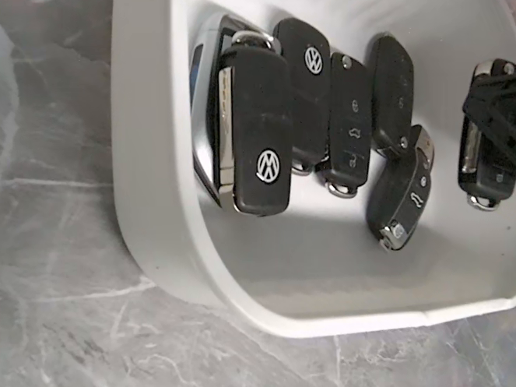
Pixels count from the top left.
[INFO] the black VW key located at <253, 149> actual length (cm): 7.1
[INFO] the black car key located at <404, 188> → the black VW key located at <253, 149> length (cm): 11.7
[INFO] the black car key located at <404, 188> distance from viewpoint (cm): 28.7
